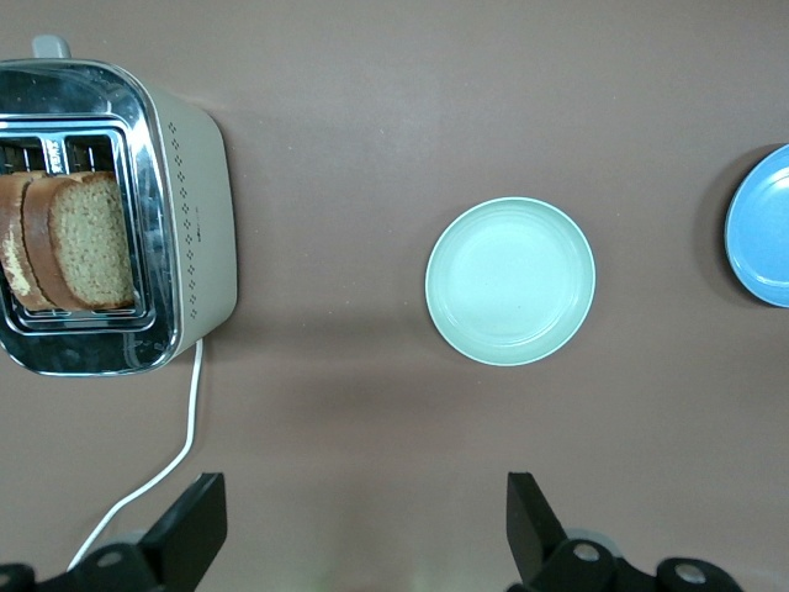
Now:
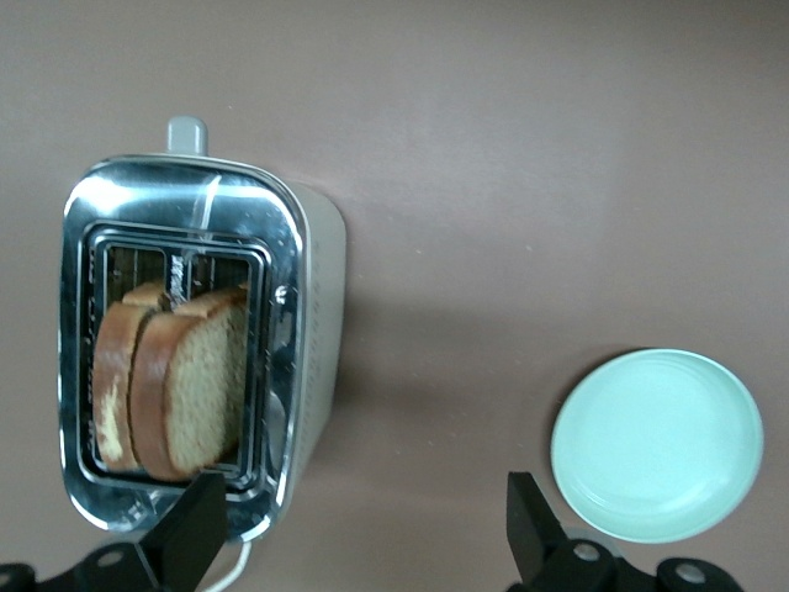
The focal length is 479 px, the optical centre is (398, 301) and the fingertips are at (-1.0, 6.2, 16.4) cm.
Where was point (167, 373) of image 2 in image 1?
[50, 217]
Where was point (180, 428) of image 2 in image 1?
[72, 264]
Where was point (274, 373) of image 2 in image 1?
[148, 224]
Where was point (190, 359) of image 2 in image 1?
[71, 211]
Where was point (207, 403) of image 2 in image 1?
[98, 253]
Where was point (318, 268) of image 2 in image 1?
[178, 146]
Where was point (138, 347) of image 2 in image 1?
[24, 200]
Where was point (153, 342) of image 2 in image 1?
[34, 195]
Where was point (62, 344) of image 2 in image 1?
out of view
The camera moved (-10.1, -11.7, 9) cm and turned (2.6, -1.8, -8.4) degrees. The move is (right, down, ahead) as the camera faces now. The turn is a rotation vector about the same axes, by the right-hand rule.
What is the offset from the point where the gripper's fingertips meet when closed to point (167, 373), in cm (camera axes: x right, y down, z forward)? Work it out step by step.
In image 1: (50, 217)
Lens distortion: small
Without the rotation = (50, 217) rotated by (-2.6, 1.8, 8.4) degrees = (89, 194)
Parallax in y = 194 − 373 = -179 px
Pixels from centre = 194 − 301 = -107 px
Depth = (focal length × move down − pixels from centre × move ahead) / parallax = (479 × (-11.7) − (-107) × 9) / (-179) = (-5604.3 − (-963)) / (-179) = -4641.3 / (-179) = 25.9 cm
Right of the camera = (x − centre x) × depth / focal length = (167 − 398) × 25.9 / 479 = -12.5 cm
Down from the camera = (y − centre y) × depth / focal length = (373 − 301) × 25.9 / 479 = 3.9 cm
From the fingertips = (right, down, depth) − fingertips = (-12.5, 3.9, 25.9) − (-1.0, 6.2, 16.4) = (-11.5, -2.3, 9.5) cm
Between the fingers? no
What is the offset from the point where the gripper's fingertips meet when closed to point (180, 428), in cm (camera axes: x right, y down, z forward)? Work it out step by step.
In image 1: (72, 264)
Lens distortion: small
Without the rotation = (72, 264) rotated by (-2.6, 1.8, 8.4) degrees = (102, 241)
Parallax in y = 241 − 428 = -187 px
Pixels from centre = 241 − 301 = -60 px
Depth = (focal length × move down − pixels from centre × move ahead) / parallax = (479 × (-11.7) − (-60) × 9) / (-187) = (-5604.3 − (-540)) / (-187) = -5064.3 / (-187) = 27.1 cm
Right of the camera = (x − centre x) × depth / focal length = (180 − 398) × 27.1 / 479 = -12.3 cm
Down from the camera = (y − centre y) × depth / focal length = (428 − 301) × 27.1 / 479 = 7.2 cm
From the fingertips = (right, down, depth) − fingertips = (-12.3, 7.2, 27.1) − (-1.0, 6.2, 16.4) = (-11.3, 1.0, 10.7) cm
Between the fingers? no
